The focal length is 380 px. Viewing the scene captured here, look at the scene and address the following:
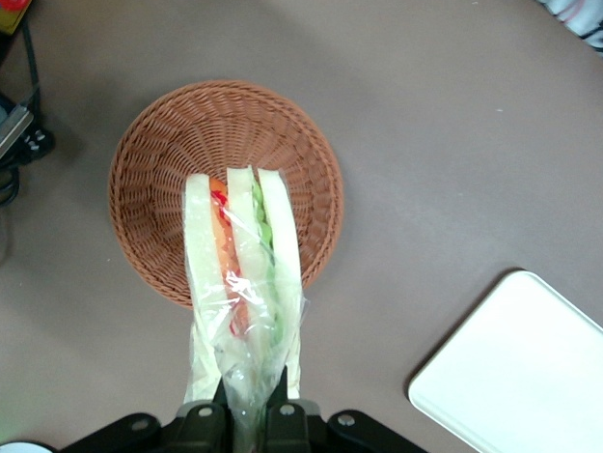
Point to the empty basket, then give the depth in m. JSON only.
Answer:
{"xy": [152, 179], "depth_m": 0.501}

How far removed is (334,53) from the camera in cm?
48.6

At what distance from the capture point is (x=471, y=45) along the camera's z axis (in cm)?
48.3

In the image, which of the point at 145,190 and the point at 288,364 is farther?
the point at 145,190

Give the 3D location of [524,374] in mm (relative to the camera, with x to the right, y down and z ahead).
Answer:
(339, 224, 559)

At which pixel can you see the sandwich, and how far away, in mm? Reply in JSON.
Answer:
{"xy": [242, 284], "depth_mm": 150}

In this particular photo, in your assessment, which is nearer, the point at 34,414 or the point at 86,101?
the point at 86,101

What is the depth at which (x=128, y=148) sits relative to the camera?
455mm

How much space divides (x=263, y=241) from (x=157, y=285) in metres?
0.371

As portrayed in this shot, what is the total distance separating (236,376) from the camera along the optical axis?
0.431 ft

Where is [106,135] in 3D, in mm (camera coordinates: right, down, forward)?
(-263, -122, 506)

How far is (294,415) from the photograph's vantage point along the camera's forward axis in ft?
0.361

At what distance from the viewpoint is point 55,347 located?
0.560m

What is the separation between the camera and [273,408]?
0.374ft

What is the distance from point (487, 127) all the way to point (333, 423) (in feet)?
1.637

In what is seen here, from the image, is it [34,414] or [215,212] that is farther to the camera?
[34,414]

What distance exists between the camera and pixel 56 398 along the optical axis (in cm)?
57.4

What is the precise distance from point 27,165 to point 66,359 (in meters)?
0.290

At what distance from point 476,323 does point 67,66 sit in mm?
665
